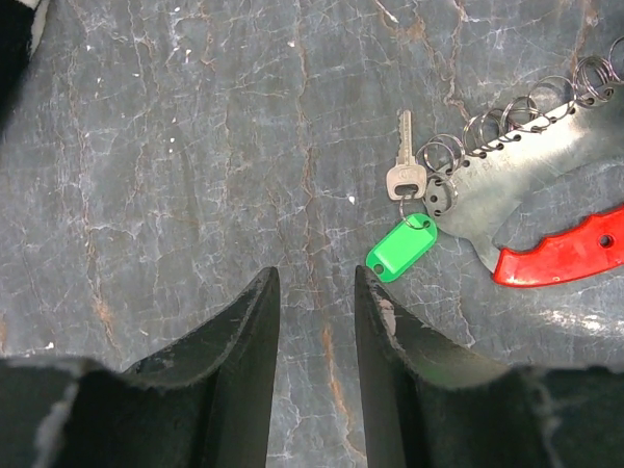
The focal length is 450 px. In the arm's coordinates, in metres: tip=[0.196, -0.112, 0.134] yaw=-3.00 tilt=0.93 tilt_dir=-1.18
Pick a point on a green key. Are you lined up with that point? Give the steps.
Green key: pixel (401, 248)
Where the gripper would land, going straight down: (380, 252)
Gap right in the image ~ 0.012 m
Gap up in the image ~ 0.002 m
Image right, in the arm's axes = (cos(yaw), sin(yaw)) = (cos(-3.00), sin(-3.00)) = (-0.990, -0.141)
Image up, in the arm's axes = (-sin(yaw), cos(yaw)) = (0.141, -0.990)
Move = gap right * image right + gap up * image up = 0.012 * (-0.990, -0.141) + 0.002 * (0.141, -0.990) = (-0.012, -0.004) m
Target = tip + move = (0.196, -0.112) + (-0.012, -0.004) = (0.184, -0.116) m
Length of the move = sqrt((-0.012)**2 + (-0.004)**2) = 0.013 m
Lined up (within 0.02 m)? 0.013 < 0.02, so yes
